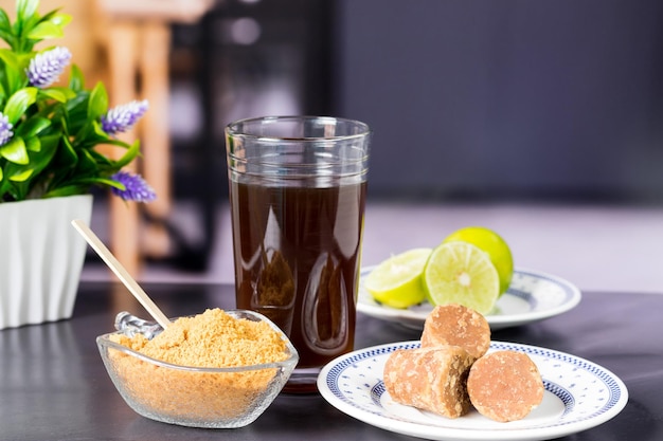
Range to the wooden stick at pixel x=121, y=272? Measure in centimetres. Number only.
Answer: 74.3
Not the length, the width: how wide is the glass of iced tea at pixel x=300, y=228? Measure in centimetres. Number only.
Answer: 6.4
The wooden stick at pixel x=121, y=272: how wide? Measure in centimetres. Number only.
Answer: 0.5
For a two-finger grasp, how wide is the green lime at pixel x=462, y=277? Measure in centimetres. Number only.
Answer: 4.6
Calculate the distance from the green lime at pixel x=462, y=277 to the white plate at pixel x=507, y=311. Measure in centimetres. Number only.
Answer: 3.8
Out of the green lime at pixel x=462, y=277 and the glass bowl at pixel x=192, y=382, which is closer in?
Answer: glass bowl
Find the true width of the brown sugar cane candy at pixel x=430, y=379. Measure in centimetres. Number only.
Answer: 3.9
